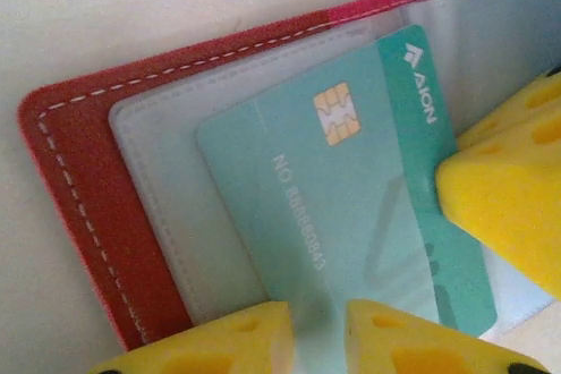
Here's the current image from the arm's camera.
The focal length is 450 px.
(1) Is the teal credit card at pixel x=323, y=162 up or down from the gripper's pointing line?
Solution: up
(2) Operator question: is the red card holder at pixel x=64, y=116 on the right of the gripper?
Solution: no
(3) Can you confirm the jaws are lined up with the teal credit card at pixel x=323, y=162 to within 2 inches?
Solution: yes
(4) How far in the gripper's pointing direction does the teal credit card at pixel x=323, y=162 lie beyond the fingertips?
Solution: 1.3 centimetres
